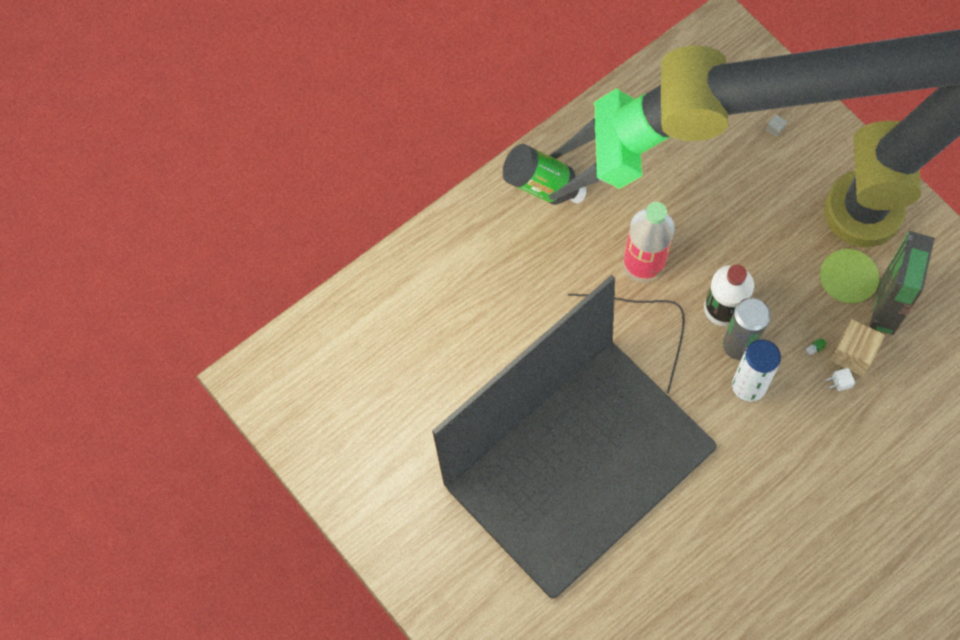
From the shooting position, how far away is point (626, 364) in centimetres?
253.1

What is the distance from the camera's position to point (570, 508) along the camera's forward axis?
244.4 centimetres

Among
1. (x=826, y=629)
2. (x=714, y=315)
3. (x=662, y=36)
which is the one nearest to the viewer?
(x=826, y=629)

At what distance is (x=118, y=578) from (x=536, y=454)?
1.222 m

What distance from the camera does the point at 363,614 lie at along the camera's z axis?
10.832 ft

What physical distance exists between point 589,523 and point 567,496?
52 millimetres

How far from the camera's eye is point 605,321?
2.454 meters

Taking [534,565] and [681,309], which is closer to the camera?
[534,565]

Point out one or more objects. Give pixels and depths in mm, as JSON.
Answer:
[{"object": "block", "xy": [776, 125], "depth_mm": 2679}, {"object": "can", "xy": [756, 370], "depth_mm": 2402}]

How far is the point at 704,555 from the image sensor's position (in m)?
2.431

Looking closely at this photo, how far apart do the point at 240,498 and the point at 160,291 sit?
50.4 cm

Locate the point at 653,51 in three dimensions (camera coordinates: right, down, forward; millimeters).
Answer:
(291, -450, 2756)

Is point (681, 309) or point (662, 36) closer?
point (681, 309)

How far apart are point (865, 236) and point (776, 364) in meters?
0.323

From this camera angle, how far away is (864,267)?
260.5 cm

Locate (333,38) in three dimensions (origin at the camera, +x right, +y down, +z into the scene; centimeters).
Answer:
(-33.9, -65.2, 380.8)

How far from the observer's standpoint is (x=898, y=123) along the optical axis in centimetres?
241.3

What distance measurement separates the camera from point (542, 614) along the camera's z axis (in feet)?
7.859
